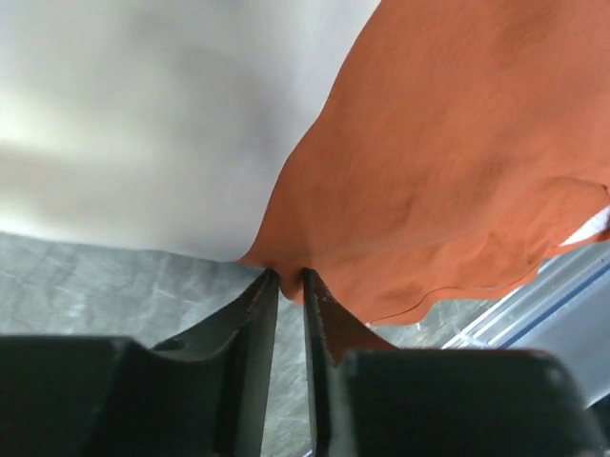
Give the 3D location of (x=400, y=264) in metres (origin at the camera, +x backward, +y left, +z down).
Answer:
(-0.172, -0.045, 0.015)

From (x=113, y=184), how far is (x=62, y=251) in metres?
0.029

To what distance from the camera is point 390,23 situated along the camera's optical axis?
0.333 ft

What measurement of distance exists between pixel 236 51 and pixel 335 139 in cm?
4.1

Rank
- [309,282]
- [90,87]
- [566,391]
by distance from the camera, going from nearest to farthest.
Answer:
1. [566,391]
2. [90,87]
3. [309,282]

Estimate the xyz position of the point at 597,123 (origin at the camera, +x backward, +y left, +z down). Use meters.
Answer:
(-0.153, -0.122, -0.045)

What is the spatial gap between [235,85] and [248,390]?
7.6 centimetres

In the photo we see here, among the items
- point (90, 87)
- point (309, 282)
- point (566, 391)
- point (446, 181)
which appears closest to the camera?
point (566, 391)

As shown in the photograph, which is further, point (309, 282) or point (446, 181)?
point (446, 181)

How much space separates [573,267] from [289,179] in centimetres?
22.5

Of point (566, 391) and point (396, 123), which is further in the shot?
point (396, 123)

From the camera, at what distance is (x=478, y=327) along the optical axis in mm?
254

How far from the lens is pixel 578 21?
0.120 m

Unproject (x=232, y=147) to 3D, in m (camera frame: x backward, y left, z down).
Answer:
(-0.110, 0.021, -0.025)

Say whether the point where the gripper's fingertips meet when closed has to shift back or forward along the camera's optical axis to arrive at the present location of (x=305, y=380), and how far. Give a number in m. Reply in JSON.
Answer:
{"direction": "forward", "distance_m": 0.068}

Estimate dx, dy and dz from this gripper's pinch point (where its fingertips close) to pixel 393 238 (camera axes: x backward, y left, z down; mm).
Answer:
(-5, -43, -15)

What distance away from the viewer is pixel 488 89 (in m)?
0.128

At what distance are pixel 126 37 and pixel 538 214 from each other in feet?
0.632

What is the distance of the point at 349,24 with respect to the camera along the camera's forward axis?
0.322 ft

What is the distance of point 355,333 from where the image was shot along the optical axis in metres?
0.083

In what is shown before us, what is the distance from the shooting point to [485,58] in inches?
4.70

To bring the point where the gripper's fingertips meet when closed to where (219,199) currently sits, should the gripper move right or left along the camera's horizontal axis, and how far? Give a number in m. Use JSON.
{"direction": "left", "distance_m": 0.021}

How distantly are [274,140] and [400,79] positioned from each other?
4.3cm

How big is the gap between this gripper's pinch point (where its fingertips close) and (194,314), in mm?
41

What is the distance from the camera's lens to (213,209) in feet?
0.398

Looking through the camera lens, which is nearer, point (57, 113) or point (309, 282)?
point (57, 113)

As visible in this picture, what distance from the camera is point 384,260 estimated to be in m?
0.165
